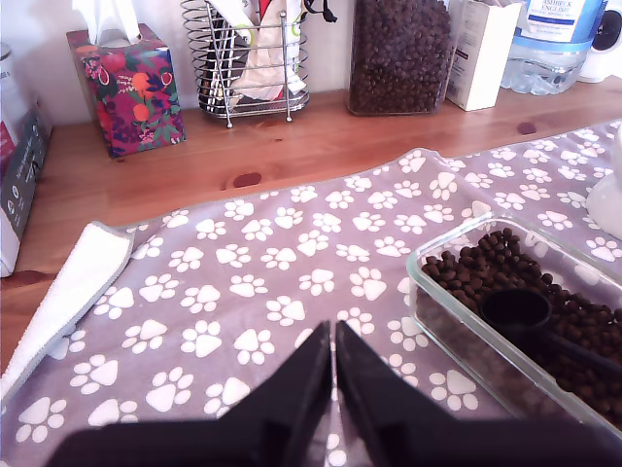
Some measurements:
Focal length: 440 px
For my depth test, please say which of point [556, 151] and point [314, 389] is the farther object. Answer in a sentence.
Point [556, 151] is deeper.

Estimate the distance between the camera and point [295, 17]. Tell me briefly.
About 0.546 m.

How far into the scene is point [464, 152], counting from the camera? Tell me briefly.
Depth: 0.577 m.

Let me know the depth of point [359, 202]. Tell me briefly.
Maybe 0.481 m.

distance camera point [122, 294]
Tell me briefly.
Somewhere near 0.373 m.

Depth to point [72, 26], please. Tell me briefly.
Depth: 0.560 m.

